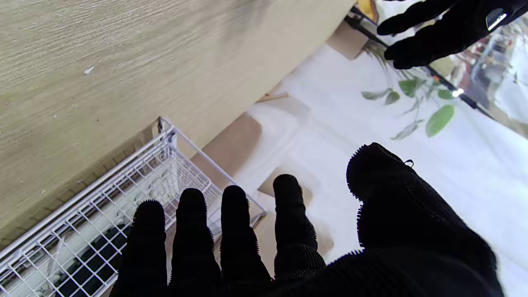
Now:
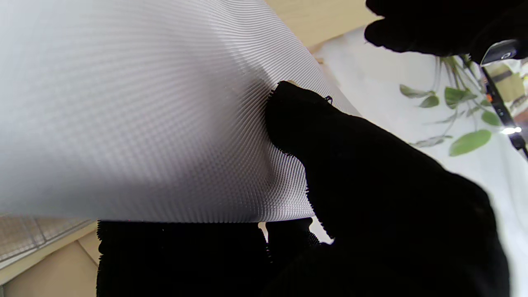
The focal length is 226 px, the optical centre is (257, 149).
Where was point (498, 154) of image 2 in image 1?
[467, 121]
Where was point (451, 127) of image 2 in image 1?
[418, 112]
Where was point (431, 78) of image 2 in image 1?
[383, 78]
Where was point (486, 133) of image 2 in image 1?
[449, 107]
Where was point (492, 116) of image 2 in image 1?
[446, 92]
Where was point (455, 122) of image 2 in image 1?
[420, 107]
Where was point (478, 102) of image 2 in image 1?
[430, 84]
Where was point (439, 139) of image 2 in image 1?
[413, 126]
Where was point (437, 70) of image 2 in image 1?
[384, 70]
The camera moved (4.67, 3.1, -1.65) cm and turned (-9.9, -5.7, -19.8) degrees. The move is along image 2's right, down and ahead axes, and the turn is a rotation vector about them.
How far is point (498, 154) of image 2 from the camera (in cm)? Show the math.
Same point in image 1: (467, 121)
Lens distortion: too large to triangulate
Depth by eye ~ 80.1 cm
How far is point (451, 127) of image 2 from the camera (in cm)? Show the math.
Same point in image 1: (418, 112)
Lens distortion: small
With the camera's turn undone = (418, 112) rotated by (9.9, 5.7, 19.8) degrees = (469, 135)
Parallax in x = 469 - 451 = 18 px
Pixels from centre = 469 - 257 = 212 px
Depth = (focal length * move right - pixels from centre * move ahead) / parallax = (226 * 4.67 - 212 * (-1.65)) / 18 = (1055.42 - (-349.8)) / 18 = 1405.22 / 18 = 78.1 cm
